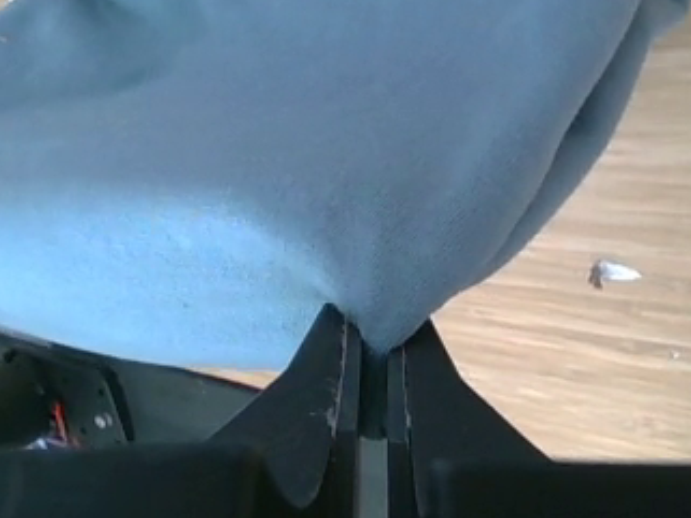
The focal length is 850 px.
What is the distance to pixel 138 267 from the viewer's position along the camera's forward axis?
177 millimetres

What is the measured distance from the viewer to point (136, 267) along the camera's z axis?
0.580ft

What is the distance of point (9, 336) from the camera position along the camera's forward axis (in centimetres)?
62.7

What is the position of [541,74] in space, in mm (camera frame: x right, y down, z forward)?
(41, -39, 174)

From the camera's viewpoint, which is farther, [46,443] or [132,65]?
[46,443]

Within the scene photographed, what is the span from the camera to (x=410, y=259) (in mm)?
138

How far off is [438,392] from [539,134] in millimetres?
82

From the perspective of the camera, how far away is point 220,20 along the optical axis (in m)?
0.285

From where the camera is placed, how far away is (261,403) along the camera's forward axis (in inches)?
3.73

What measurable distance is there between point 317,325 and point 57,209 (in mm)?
91

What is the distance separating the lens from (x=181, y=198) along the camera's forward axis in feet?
0.550

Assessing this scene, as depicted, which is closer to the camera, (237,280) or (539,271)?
(237,280)

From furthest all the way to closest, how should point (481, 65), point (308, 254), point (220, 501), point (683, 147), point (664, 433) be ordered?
point (664, 433) → point (683, 147) → point (481, 65) → point (308, 254) → point (220, 501)

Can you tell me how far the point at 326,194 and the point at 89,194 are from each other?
0.063 meters

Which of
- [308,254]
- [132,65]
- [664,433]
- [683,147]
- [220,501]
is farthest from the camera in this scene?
[664,433]

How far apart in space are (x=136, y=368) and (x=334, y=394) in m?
0.460

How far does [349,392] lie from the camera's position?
0.098 metres

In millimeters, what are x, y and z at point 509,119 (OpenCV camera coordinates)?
(32, -28, 164)

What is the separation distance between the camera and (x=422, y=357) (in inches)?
4.31

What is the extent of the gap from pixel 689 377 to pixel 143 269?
0.679 ft

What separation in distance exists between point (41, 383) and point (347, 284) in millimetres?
517

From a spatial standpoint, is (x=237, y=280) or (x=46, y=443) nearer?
(x=237, y=280)

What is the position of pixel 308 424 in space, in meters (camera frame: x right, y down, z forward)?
(-0.004, 0.017, 0.088)
